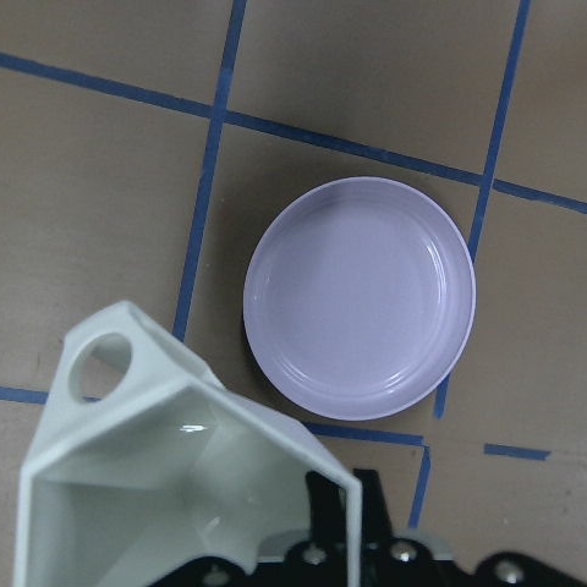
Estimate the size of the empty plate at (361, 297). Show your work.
True size: about 20.0 cm
Edges: (360, 177), (360, 420)
Size in the image = 420 - 177 = 243 px
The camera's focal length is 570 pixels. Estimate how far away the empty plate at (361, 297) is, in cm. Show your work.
Distance from the camera = focal length * true size / size in the image = 570 * 20.0 / 243 = 46.9 cm
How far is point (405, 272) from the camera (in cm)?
48.4
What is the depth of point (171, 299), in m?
0.448
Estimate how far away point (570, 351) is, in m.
0.541
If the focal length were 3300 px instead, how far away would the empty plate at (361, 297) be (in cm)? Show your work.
Distance from the camera = focal length * true size / size in the image = 3300 * 20.0 / 243 = 271.6 cm
